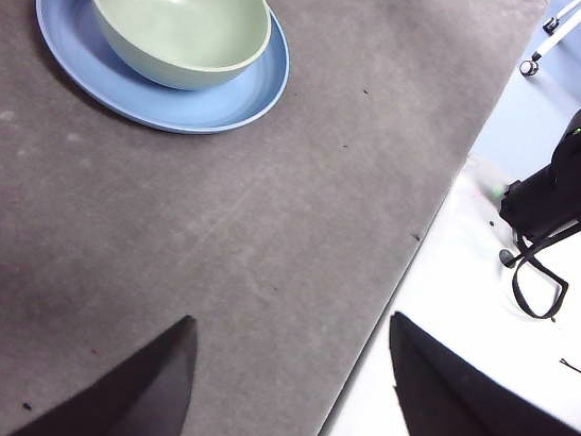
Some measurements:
1. Could you estimate how far the spot at x=124, y=86 is from the camera, in centimetres?
37.0
2. What is the distance between the spot at x=436, y=40 and the spot at x=220, y=139, measured point to point, in centimetres?
33.7
3. What's the range from the camera to the spot at x=344, y=270, in centimetres?
38.9
4. From this vantage point, how far off is the spot at x=236, y=300, in centimetres?
34.0
